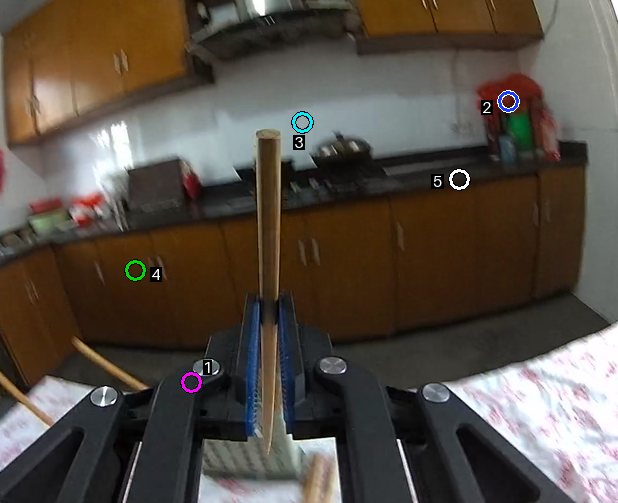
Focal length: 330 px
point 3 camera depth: 1.82 metres
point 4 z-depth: 1.55 metres
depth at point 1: 0.07 metres
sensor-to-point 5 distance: 1.34 metres
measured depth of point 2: 1.48 metres
